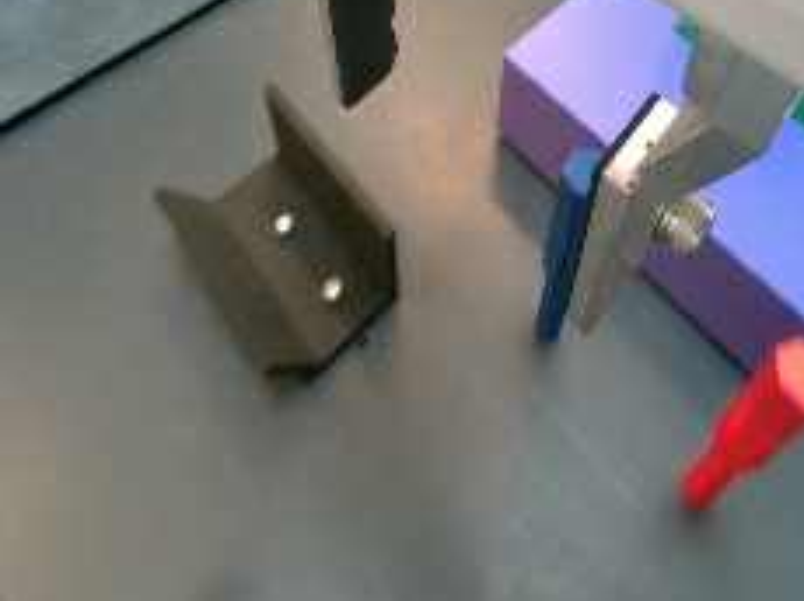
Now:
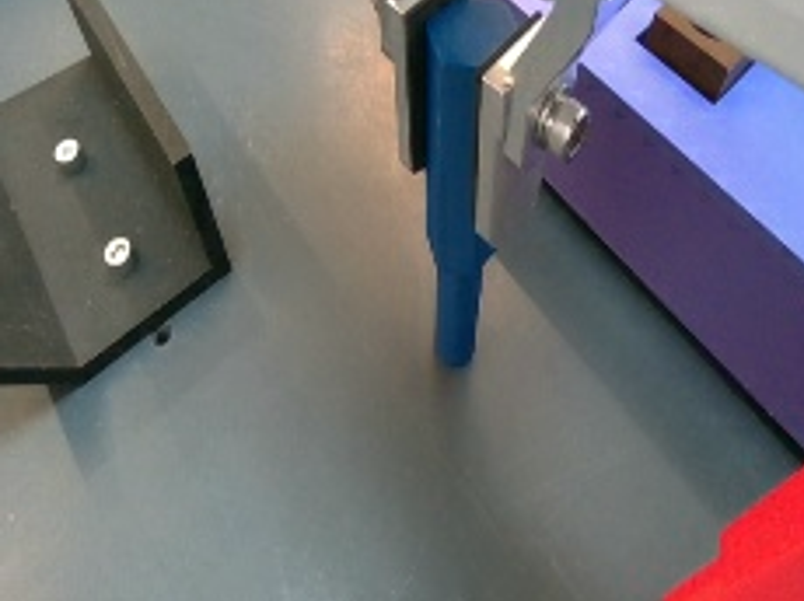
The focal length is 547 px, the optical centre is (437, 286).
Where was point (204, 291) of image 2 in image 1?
[384, 311]
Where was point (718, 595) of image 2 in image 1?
[714, 459]
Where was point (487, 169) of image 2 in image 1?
[585, 240]
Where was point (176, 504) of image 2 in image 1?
[391, 440]
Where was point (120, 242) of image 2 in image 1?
[333, 283]
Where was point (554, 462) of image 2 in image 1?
[614, 404]
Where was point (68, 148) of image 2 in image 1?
[283, 221]
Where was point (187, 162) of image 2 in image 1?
[392, 233]
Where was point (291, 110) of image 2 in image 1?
[419, 183]
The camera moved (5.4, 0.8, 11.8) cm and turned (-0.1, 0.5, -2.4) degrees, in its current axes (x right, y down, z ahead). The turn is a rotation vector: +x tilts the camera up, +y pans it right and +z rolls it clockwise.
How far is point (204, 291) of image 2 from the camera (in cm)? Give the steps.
Match in image 1: (384, 311)
Lens distortion: small
Without the rotation = (384, 311) rotated by (0.1, -0.5, 2.4) degrees = (378, 308)
Disparity in x = 378 - 204 = 174 px
Pixels from centre = 378 - 437 = -59 px
Depth = (focal length * move right - pixels from centre * move ahead) / disparity = (547 * 5.4 - (-59) * 11.8) / 174 = (2953.8 - (-696.2)) / 174 = 3650 / 174 = 21.0 cm
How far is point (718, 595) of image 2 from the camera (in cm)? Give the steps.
Match in image 1: (714, 459)
Lens distortion: small, but non-square pixels can throw off triangulation
Estimated depth ≈ 13.0 cm
